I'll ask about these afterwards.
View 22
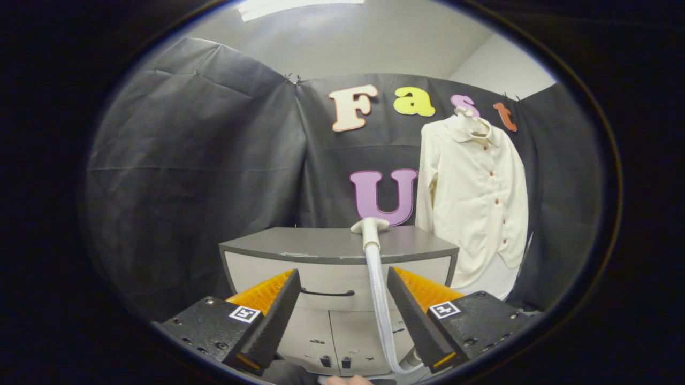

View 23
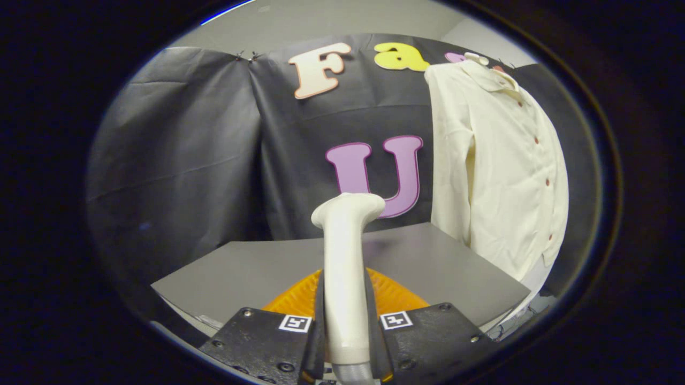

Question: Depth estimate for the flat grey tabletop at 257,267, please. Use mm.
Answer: 241 mm, roughly.

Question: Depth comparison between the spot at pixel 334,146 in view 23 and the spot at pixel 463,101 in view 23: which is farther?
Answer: Looks like the spot at pixel 334,146 in view 23.

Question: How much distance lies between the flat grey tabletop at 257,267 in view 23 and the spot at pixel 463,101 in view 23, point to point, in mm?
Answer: About 463 mm, straight-line.

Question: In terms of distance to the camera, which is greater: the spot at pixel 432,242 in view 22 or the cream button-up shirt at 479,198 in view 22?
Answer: The cream button-up shirt at 479,198 in view 22, by depth.

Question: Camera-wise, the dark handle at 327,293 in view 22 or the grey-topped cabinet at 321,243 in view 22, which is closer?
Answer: Going with the dark handle.

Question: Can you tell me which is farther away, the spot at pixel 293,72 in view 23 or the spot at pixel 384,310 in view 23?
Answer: My answer is the spot at pixel 293,72 in view 23.

